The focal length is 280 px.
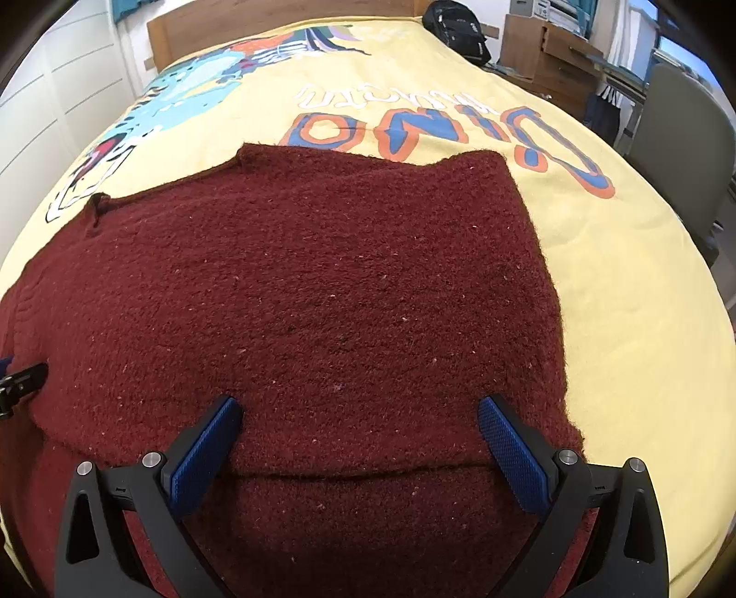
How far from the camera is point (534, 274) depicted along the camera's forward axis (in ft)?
0.366

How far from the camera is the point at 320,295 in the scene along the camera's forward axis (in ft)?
0.388

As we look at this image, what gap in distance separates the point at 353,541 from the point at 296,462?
0.117 feet

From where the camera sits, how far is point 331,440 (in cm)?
9.2

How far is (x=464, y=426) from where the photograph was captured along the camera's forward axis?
9.4 centimetres

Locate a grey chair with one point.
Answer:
(690, 156)

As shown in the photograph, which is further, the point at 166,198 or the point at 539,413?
the point at 166,198

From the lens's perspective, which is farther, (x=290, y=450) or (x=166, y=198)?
(x=166, y=198)

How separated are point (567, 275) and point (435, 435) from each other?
123 mm

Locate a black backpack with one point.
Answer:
(460,32)

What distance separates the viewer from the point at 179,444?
6.9 centimetres

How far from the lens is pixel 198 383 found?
0.335ft

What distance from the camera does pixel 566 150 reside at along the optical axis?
22.9 centimetres

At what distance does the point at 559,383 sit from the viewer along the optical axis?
0.095m

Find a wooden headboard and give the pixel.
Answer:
(285,18)

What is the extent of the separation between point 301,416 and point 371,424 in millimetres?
25

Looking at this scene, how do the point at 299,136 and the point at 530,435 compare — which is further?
the point at 299,136

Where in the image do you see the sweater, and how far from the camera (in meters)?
(321, 285), 0.120 meters

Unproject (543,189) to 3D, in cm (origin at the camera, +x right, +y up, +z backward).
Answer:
(13.9, 9.6, -17.1)

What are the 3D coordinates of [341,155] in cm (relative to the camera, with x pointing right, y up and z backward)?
(-1.4, 10.5, -16.6)

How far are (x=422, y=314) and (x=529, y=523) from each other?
9.7cm

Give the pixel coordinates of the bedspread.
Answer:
(620, 285)
